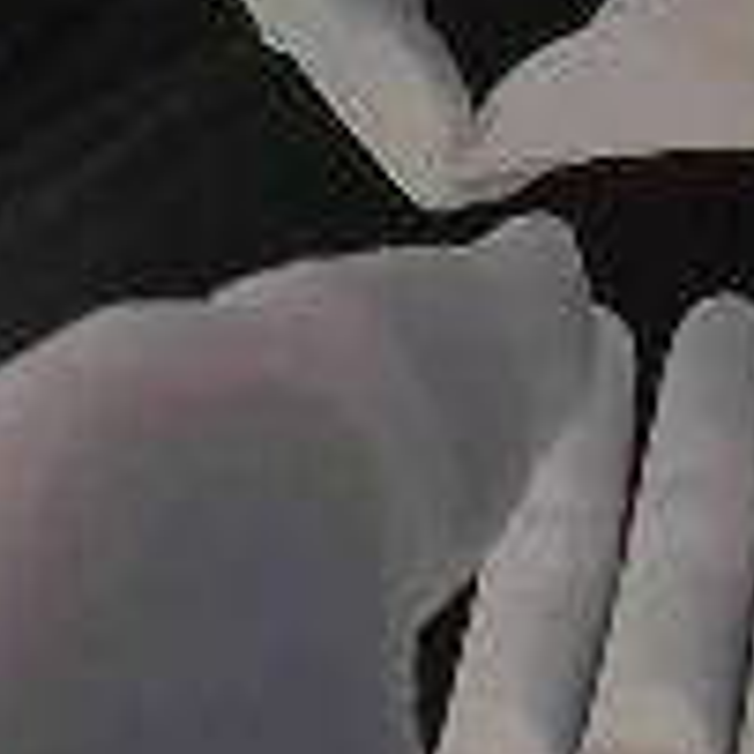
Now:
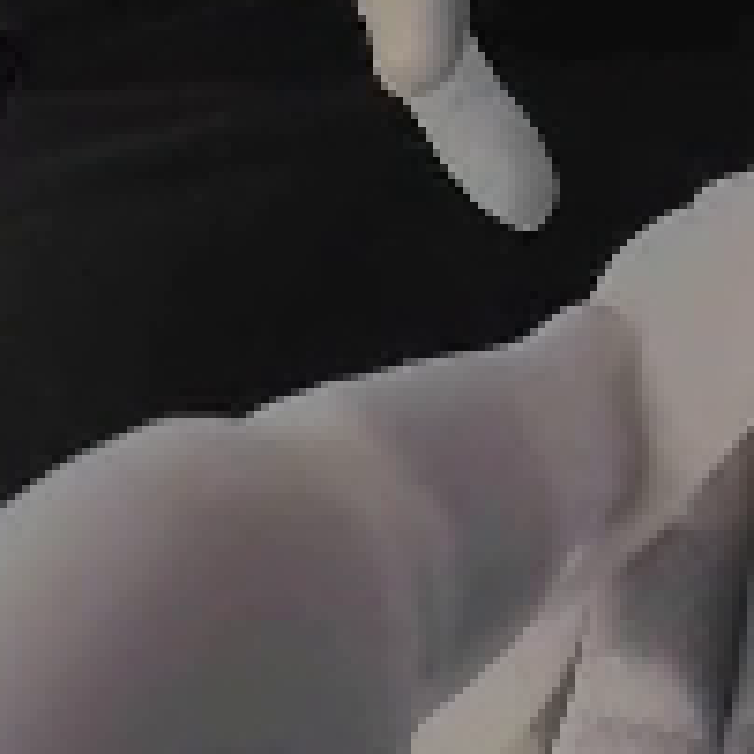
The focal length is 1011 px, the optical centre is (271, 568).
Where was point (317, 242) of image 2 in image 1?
[304, 165]
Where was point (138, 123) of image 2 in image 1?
[103, 138]
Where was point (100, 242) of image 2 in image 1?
[102, 263]
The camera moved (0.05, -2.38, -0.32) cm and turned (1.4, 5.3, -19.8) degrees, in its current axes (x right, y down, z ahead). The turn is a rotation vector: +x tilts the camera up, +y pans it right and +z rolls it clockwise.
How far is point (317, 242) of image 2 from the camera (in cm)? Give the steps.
Match in image 1: (304, 165)
Lens distortion: too large to triangulate
Depth by eye ≈ 110.0 cm
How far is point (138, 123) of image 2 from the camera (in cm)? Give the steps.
Match in image 1: (103, 138)
Lens distortion: too large to triangulate
Depth by eye ≈ 138.6 cm
